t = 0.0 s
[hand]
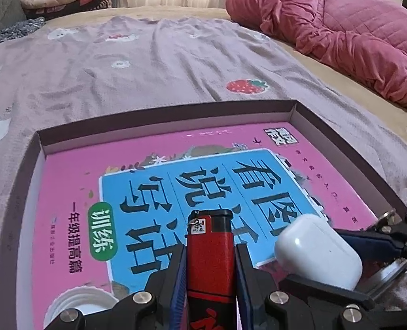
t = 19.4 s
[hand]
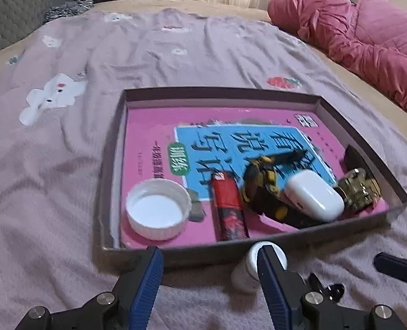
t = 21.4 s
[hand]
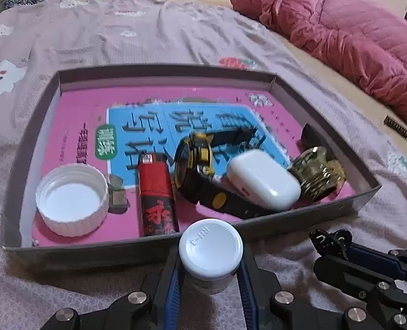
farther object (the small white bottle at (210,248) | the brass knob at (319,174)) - the brass knob
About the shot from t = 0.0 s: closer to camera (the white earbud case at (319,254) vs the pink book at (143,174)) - the white earbud case
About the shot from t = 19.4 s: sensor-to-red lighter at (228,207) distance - 19.3 cm
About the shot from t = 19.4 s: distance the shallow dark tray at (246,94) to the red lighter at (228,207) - 19.8 cm
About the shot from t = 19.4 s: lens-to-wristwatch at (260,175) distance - 18.3 cm
